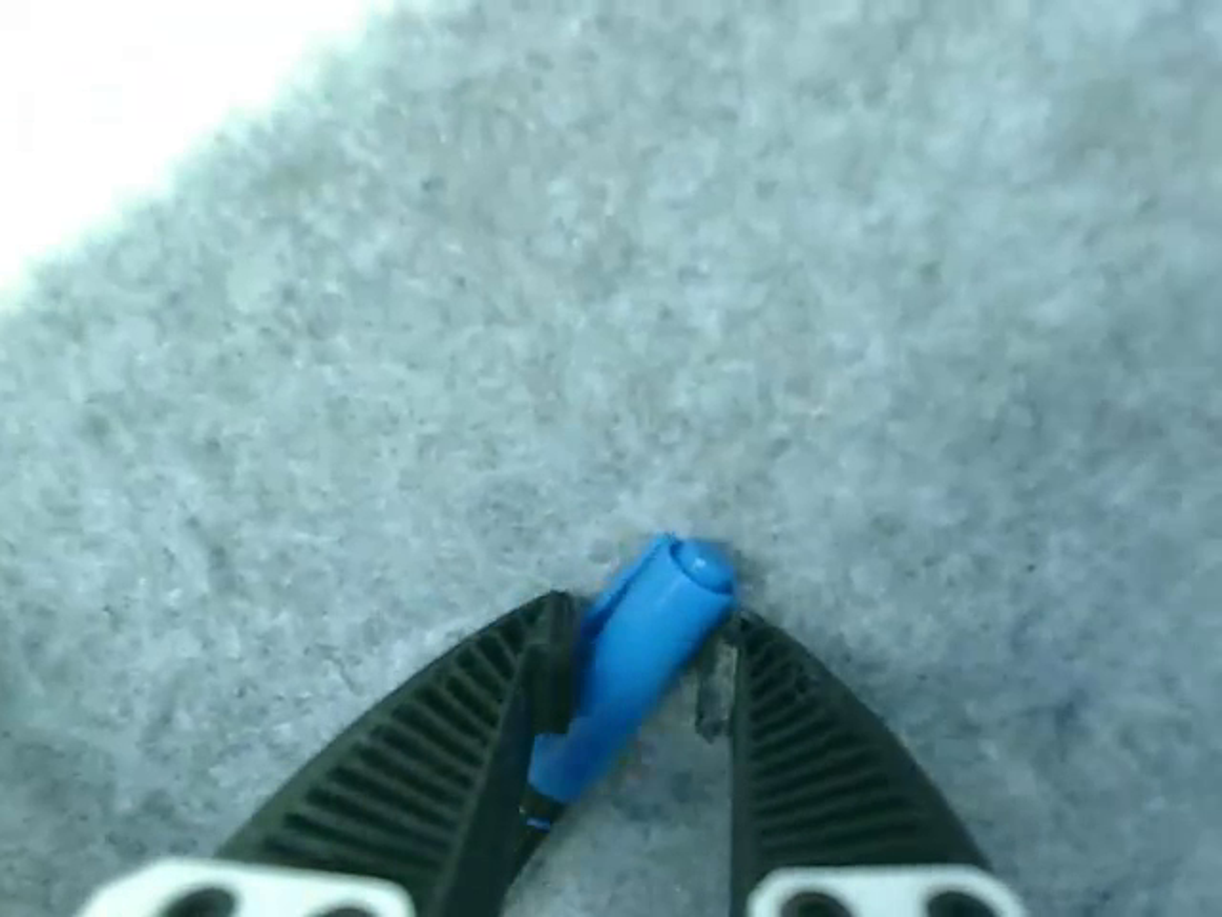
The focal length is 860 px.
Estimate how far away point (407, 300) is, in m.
0.109
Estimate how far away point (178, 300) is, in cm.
11.2
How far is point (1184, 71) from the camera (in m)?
0.092
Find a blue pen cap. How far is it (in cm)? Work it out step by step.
Pixel: (652, 619)
Opposite edges: (582, 635), (661, 696)
Size in the image = sqrt((661 - 582)^2 + (696 - 635)^2) = 100 px
Physical size: about 1.3 cm
Depth = focal length * physical size / size in the image = 860 * 1.3 / 100 = 11.2 cm
